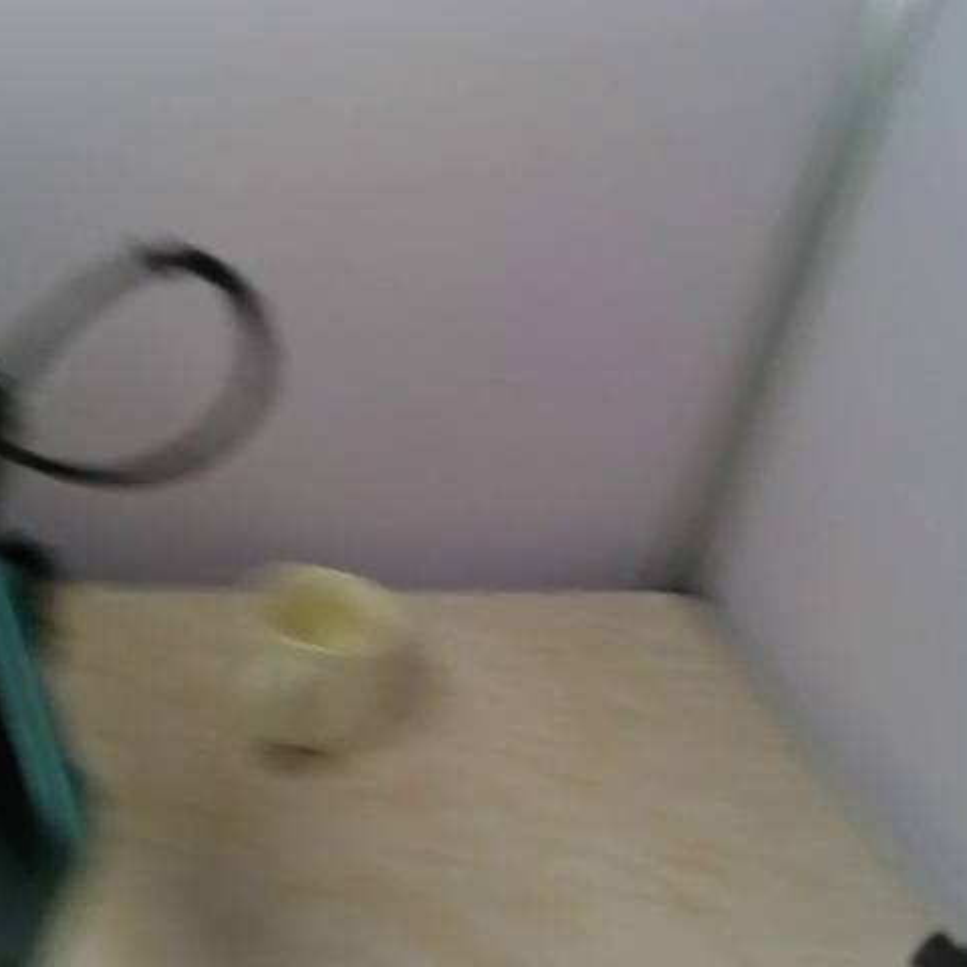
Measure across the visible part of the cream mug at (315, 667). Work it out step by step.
Physical size ≈ 12.3 cm
Edges: (304, 748), (330, 569)
Apparent size = √((330 − 304)² + (748 − 569)²) = 181 px
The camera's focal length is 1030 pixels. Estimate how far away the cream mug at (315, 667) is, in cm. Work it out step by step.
Depth = focal length × physical size ÷ apparent size = 1030 × 12.3 ÷ 181 = 70.0 cm
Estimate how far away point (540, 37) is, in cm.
69.2
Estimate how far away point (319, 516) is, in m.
0.847
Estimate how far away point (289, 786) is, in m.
0.634
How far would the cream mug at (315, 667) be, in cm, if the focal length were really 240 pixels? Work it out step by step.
Depth = focal length × physical size ÷ apparent size = 240 × 12.3 ÷ 181 = 16.3 cm
